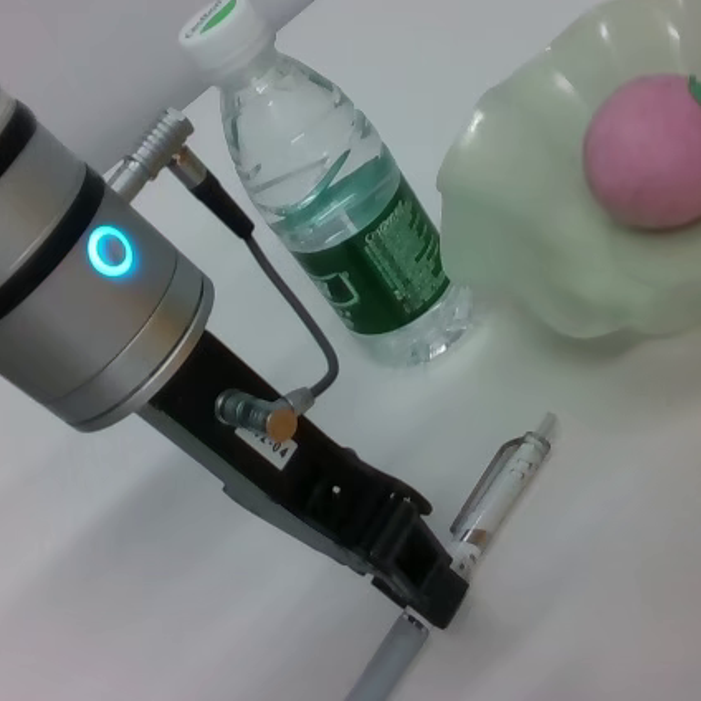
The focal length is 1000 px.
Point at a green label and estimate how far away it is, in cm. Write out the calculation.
Location: (381, 267)
Endpoints: (330, 303), (437, 231)
Size in pixels = √((437 - 330)² + (303 - 231)²) = 129 px
Real size ≈ 5.6 cm
Depth = focal length · real size / size in pixels = 1000 · 5.6 / 129 = 43.4 cm
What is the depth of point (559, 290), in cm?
40.8
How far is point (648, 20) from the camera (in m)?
0.476
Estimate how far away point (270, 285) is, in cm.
57.4
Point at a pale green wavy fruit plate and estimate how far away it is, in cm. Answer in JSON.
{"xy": [553, 224], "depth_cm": 46.0}
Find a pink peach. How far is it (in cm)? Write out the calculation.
Location: (663, 151)
Endpoints: (662, 75), (662, 230)
Size in pixels = 230 - 75 = 155 px
Real size ≈ 6.4 cm
Depth = focal length · real size / size in pixels = 1000 · 6.4 / 155 = 41.3 cm
